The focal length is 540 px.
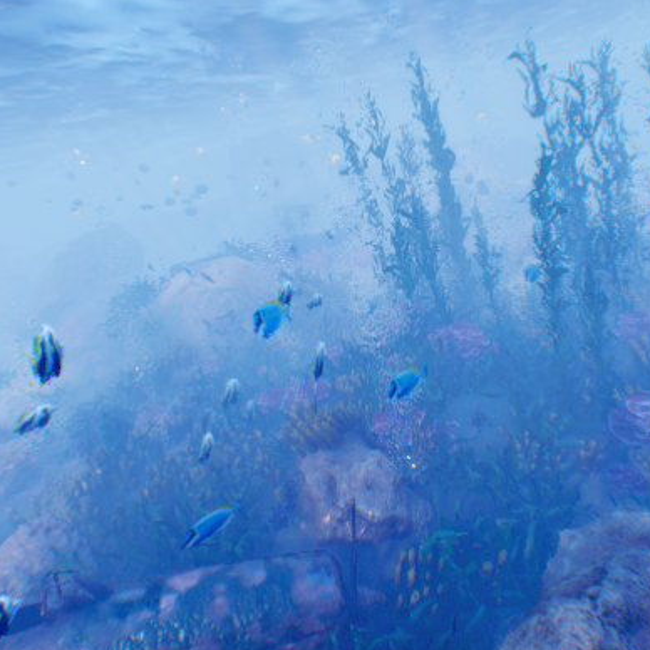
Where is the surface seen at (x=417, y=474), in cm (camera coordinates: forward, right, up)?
(1095, 190, -287)

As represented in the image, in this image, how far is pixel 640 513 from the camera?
24.4 ft

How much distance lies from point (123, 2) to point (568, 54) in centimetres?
4588

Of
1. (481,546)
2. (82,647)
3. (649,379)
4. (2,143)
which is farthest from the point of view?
(2,143)

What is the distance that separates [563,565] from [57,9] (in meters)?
19.1

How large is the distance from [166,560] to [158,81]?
81.7ft

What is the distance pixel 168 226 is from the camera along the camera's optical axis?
4937cm

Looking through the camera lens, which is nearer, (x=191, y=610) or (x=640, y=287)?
(x=191, y=610)

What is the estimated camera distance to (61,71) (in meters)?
22.5

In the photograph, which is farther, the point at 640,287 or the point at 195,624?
the point at 640,287

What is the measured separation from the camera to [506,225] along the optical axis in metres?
30.3

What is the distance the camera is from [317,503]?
10.1 m

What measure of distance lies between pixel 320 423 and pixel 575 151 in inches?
389

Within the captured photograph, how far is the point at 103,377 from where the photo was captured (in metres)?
20.8

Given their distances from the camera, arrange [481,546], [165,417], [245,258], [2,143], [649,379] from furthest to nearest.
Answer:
1. [2,143]
2. [245,258]
3. [165,417]
4. [649,379]
5. [481,546]

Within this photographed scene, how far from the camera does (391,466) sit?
9973 mm

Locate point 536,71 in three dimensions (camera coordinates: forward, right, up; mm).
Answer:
(12893, 5598, 6700)

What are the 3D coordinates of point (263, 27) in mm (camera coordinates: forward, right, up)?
(21339, -2525, 12543)

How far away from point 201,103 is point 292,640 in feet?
115

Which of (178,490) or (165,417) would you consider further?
(165,417)

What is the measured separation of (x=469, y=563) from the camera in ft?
27.0

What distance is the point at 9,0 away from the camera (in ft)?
48.5

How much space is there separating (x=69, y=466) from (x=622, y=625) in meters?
14.6
